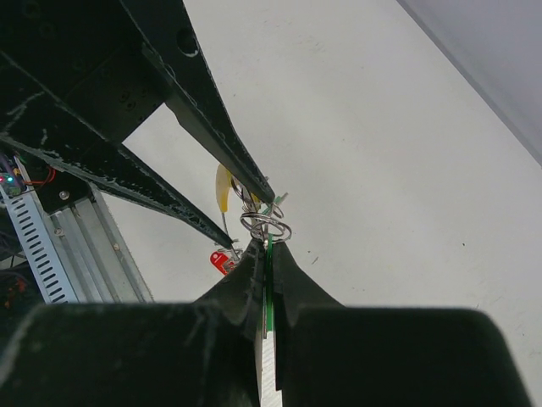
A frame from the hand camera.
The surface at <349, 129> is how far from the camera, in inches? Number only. 23.2
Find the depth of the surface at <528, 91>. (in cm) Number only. 59.3
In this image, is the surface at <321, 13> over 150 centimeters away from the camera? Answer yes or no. no
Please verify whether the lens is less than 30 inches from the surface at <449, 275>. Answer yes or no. yes
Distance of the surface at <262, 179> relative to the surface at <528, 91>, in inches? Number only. 26.5
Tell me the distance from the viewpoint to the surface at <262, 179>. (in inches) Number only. 6.0
